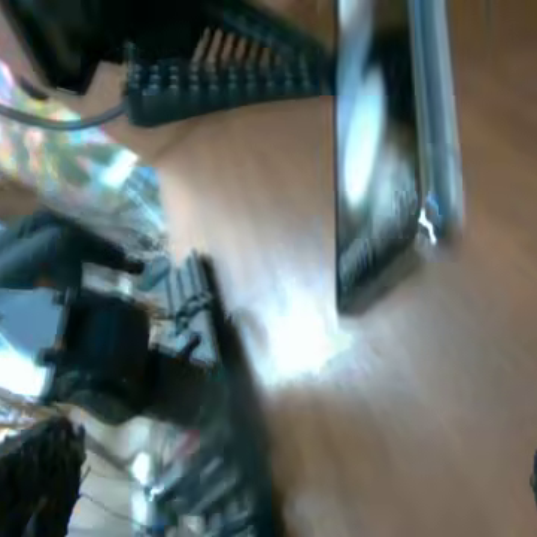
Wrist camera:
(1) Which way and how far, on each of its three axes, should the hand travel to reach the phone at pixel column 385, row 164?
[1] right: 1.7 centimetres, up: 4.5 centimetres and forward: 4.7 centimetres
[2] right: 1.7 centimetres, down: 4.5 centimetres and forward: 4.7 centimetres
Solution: 1
